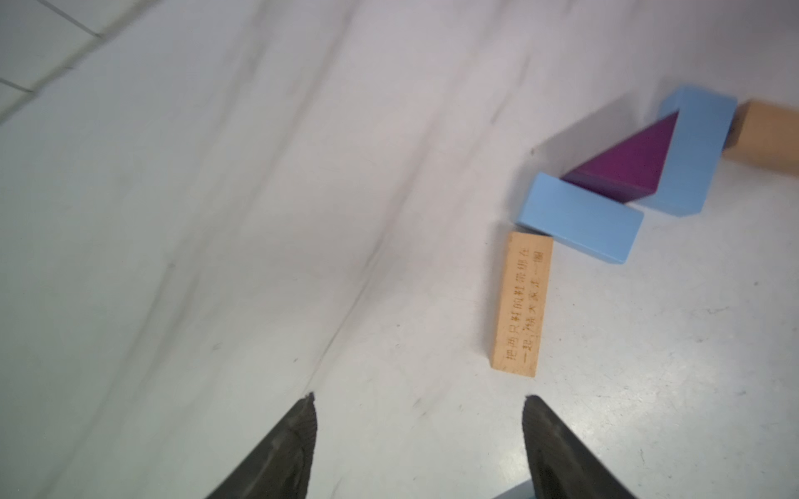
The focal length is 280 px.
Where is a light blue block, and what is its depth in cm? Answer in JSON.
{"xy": [589, 222], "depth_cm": 14.6}
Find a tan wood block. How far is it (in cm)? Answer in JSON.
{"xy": [525, 274], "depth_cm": 15.0}
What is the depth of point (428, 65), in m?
0.172
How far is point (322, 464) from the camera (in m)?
0.177
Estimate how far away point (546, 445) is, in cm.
7.6
